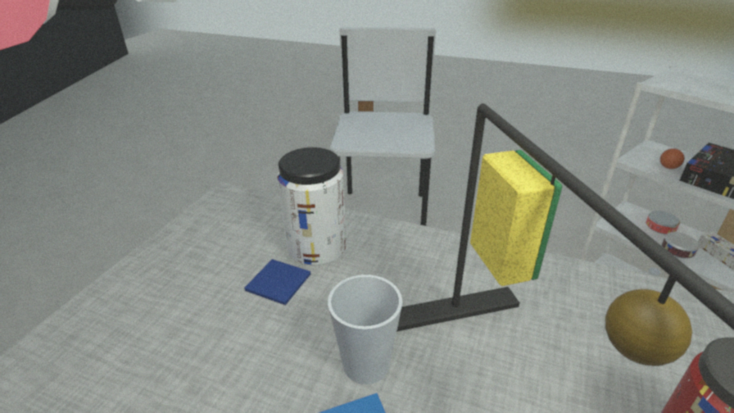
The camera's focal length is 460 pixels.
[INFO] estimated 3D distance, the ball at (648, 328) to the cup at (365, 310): 0.30 m
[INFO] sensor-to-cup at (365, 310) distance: 0.50 m
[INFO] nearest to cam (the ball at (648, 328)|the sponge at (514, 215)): the ball
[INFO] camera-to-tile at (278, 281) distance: 0.61 m
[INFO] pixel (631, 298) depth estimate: 0.26 m
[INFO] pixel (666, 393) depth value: 0.47 m
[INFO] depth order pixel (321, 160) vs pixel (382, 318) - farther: pixel (321, 160)
